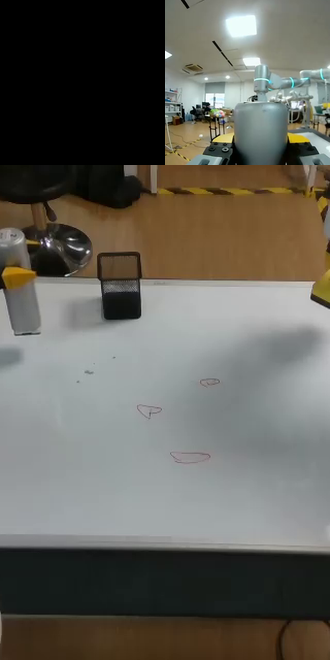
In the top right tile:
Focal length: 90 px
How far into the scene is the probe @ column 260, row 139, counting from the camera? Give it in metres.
Maybe 0.063 m.
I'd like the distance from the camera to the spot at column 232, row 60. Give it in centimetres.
It's about 348.6 cm away.
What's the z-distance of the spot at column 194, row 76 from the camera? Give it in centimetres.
461.9 cm.
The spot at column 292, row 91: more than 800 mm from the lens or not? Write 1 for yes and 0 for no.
1
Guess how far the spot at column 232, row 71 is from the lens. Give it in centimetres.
Somewhere near 436.5 cm.
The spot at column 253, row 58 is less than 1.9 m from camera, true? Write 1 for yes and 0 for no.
0
